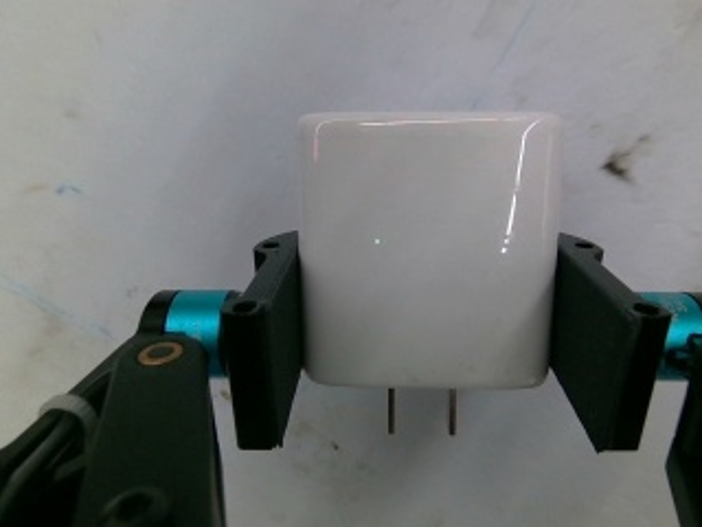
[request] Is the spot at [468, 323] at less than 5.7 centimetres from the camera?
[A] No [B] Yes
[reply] A
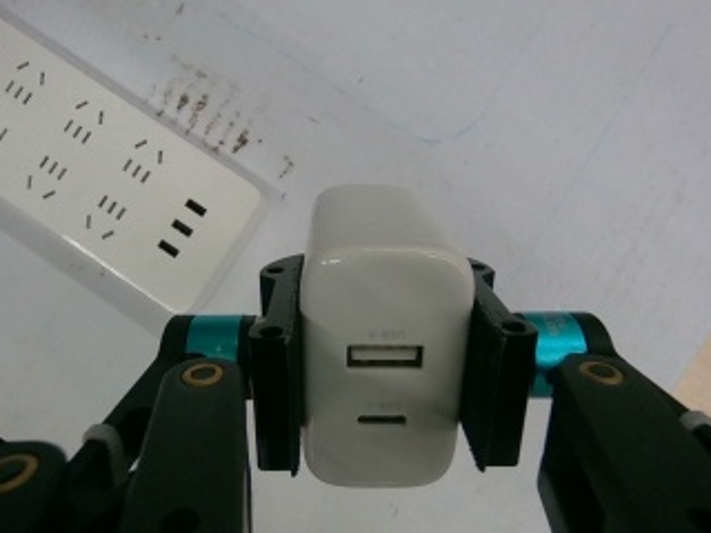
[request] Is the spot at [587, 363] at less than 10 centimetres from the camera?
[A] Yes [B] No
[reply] A
